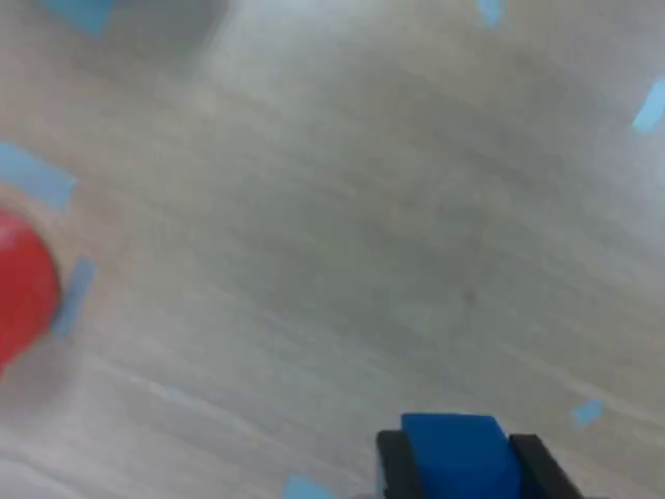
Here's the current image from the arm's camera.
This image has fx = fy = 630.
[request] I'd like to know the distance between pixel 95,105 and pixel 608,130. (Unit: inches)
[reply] 9.5 inches
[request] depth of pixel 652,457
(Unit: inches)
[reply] 13.4 inches
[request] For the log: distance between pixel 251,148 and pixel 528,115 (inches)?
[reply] 5.2 inches
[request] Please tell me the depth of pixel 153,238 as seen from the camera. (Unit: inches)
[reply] 12.6 inches
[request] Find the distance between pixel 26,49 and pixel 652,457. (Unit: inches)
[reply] 14.8 inches
